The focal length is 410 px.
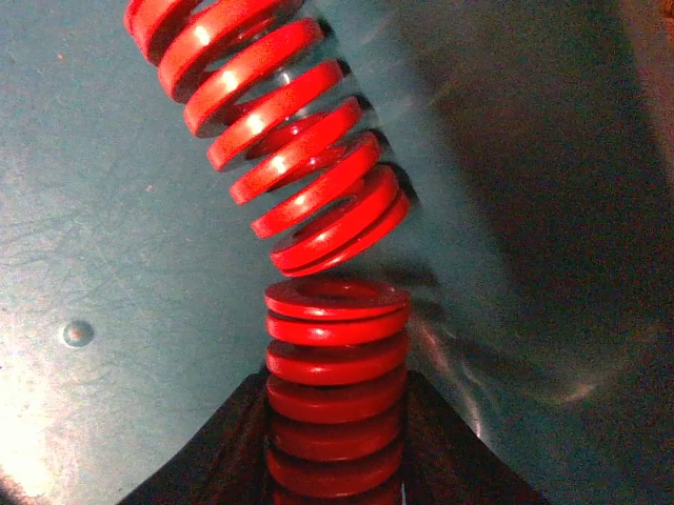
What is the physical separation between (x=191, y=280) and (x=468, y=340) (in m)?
0.063

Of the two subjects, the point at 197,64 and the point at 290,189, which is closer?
the point at 197,64

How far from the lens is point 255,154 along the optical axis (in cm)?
7.6

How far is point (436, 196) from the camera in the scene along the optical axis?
75 mm

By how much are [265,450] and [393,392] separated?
29mm

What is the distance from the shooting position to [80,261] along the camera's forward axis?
81 millimetres

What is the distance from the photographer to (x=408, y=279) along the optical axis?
0.094m

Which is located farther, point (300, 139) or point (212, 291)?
point (212, 291)

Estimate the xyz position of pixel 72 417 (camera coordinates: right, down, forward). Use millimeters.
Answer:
(-55, 35, 85)

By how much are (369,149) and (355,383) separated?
42 millimetres

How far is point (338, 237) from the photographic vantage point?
0.230ft

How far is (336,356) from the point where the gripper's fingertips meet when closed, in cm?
2.7

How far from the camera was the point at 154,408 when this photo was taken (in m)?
0.089

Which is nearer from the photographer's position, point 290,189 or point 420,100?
point 420,100

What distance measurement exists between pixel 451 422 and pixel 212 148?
0.060m

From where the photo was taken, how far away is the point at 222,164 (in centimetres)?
7.0

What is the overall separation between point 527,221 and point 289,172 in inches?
1.52

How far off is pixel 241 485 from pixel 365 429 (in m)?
0.023

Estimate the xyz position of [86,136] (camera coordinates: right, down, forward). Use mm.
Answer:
(-47, -22, 78)

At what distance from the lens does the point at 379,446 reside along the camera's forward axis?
72mm

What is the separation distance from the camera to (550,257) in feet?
0.212

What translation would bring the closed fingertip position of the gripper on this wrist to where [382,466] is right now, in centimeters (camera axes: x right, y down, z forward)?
(0.8, 0.6, -2.3)

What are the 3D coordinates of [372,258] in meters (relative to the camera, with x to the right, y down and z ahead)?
(0.009, 0.002, 0.093)

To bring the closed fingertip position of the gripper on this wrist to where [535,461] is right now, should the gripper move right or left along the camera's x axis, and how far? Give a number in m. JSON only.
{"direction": "right", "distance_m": 0.046}
